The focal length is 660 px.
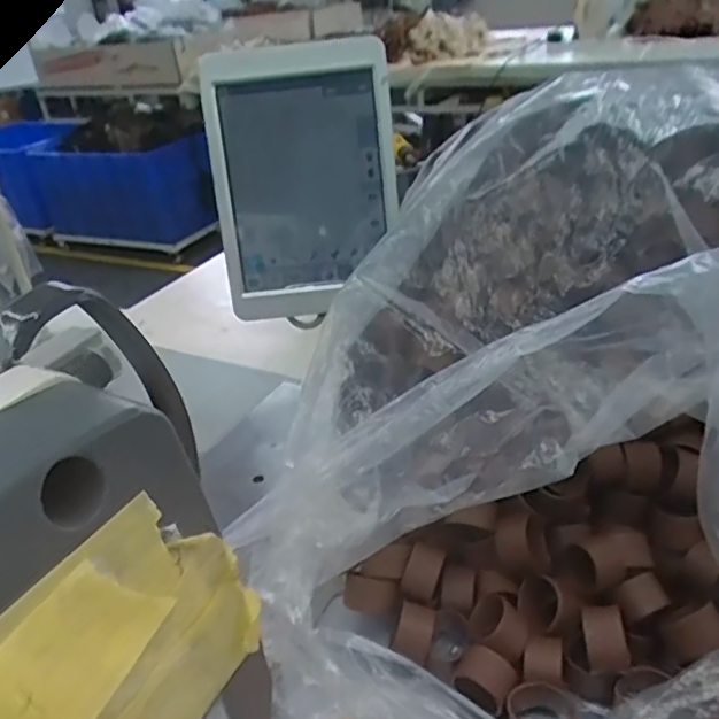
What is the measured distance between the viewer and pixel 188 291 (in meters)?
0.765

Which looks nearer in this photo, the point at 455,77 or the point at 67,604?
the point at 67,604

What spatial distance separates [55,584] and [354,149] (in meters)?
0.466

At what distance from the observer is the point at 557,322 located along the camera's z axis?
0.265m

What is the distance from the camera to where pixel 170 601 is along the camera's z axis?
0.135 metres

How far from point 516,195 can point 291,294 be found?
23.0cm

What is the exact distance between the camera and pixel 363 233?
0.541 meters

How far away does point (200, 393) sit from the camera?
595mm

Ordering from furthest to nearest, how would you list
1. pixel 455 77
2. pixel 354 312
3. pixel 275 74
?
pixel 455 77 → pixel 275 74 → pixel 354 312

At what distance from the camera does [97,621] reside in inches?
4.73

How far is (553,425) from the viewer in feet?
1.024

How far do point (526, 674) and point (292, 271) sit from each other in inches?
13.82

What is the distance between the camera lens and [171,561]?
135mm

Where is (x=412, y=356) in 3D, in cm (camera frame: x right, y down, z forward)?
(2.8, -0.1, 34.1)

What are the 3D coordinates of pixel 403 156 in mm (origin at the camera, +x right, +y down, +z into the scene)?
(158, -726, 2346)

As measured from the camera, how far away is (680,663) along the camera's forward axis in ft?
1.034

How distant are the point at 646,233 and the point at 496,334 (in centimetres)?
9.3

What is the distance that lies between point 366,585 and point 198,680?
219 mm

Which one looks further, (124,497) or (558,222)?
(558,222)

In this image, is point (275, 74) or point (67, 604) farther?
point (275, 74)

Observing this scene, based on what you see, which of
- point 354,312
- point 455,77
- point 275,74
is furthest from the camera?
point 455,77

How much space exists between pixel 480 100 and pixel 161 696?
2690mm

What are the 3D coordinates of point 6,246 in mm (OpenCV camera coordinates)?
(-482, -155, 895)
